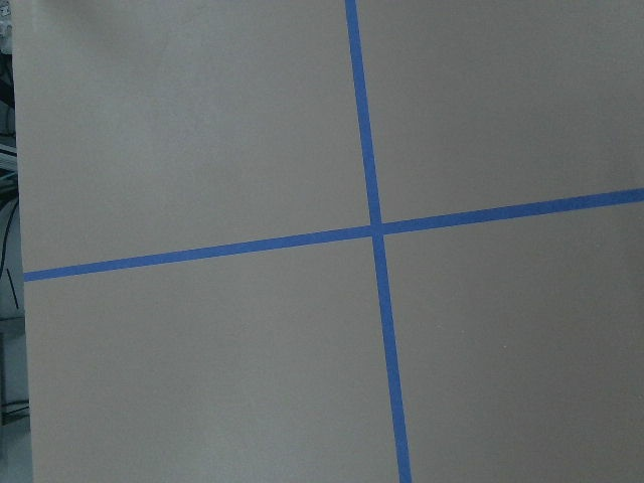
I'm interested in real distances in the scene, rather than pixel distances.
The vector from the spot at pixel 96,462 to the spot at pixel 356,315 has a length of 31.1 cm.
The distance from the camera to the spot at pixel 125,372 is 46.8 cm.
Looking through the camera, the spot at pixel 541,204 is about 37.0 cm away.
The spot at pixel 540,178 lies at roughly 37.1 cm from the camera.
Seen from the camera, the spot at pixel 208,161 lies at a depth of 45.5 cm.
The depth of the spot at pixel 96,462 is 47.3 cm.
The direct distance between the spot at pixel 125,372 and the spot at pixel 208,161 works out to 22.7 cm.
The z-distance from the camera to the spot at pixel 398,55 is 40.8 cm.
